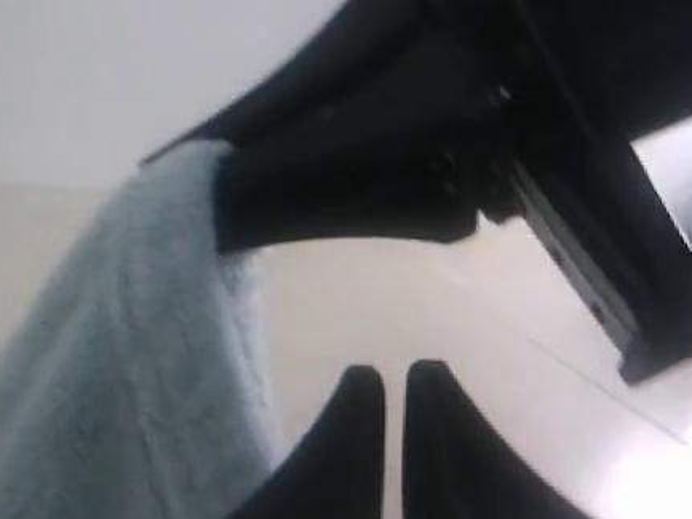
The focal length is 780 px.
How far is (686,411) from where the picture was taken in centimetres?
95.0

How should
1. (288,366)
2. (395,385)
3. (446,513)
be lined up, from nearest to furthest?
(446,513) → (395,385) → (288,366)

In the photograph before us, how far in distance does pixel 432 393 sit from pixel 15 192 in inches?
29.14

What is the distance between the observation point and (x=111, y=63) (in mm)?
765

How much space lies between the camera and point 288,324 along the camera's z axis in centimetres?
73.1

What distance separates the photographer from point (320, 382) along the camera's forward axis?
650mm

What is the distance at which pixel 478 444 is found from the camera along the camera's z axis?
90mm

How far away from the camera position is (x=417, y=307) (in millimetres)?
906

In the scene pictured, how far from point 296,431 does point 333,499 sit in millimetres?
504

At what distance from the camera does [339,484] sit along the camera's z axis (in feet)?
0.266

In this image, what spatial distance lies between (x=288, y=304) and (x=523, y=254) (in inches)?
26.72

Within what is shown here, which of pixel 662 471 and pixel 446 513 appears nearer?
pixel 446 513

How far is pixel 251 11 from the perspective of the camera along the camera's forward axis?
32.87 inches

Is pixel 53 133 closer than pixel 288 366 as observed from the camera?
No

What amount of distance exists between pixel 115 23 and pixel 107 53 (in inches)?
1.17

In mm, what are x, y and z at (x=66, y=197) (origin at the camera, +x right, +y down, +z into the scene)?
(-276, -62, 803)

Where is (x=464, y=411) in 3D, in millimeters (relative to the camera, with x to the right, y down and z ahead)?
(16, 20, 103)
